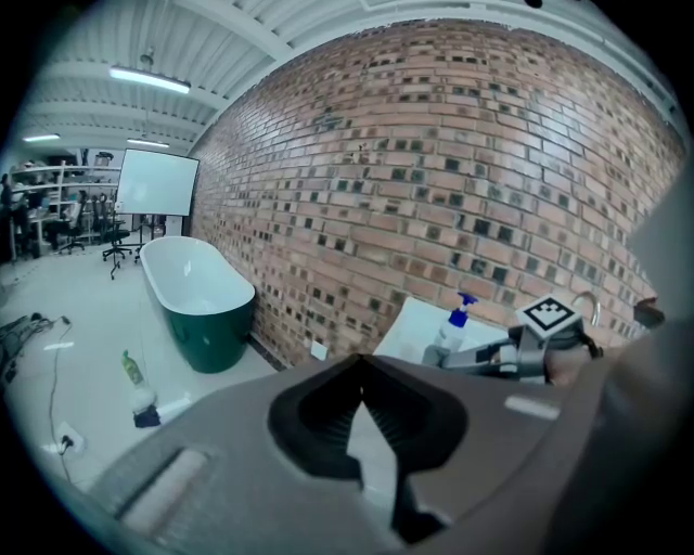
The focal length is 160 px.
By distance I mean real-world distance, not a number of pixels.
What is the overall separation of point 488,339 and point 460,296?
163 mm

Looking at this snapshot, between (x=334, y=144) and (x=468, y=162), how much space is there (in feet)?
1.753

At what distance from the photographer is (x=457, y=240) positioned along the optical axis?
0.448 metres

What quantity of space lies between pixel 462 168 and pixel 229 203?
4.901ft

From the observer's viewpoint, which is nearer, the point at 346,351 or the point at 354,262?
the point at 354,262

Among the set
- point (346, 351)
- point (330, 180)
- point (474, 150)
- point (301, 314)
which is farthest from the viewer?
point (301, 314)

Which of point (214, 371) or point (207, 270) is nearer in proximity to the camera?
point (214, 371)

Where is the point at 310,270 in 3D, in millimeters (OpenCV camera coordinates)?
(-184, -28, 725)

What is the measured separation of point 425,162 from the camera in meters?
0.453

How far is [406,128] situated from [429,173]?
0.211 metres

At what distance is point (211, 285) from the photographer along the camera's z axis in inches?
40.56

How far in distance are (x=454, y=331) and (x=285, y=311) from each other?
2.685ft

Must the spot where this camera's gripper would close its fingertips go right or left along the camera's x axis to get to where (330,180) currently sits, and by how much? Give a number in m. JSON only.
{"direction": "left", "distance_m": 0.097}

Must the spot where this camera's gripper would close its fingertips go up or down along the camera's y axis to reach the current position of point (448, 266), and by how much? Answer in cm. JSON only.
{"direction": "up", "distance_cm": 8.6}

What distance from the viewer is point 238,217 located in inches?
39.41

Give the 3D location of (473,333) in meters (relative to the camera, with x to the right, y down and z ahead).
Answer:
(0.375, 0.175, 0.420)

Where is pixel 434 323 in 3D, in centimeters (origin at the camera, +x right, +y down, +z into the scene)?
(26.4, 15.0, 47.7)

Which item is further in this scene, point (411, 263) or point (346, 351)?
point (346, 351)

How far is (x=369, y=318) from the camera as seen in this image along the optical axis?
619 mm

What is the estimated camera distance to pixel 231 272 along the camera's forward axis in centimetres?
105.2

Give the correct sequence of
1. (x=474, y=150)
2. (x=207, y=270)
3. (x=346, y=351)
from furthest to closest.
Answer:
(x=207, y=270) > (x=346, y=351) > (x=474, y=150)

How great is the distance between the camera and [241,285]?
0.962 m

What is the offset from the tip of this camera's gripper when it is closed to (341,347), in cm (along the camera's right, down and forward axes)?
(-5.4, 26.6, 59.0)

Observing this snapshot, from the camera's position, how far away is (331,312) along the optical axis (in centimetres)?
70.0

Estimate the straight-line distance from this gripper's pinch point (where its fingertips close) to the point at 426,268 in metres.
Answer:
0.466

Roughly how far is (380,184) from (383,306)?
1.449ft

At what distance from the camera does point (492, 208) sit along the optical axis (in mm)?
381
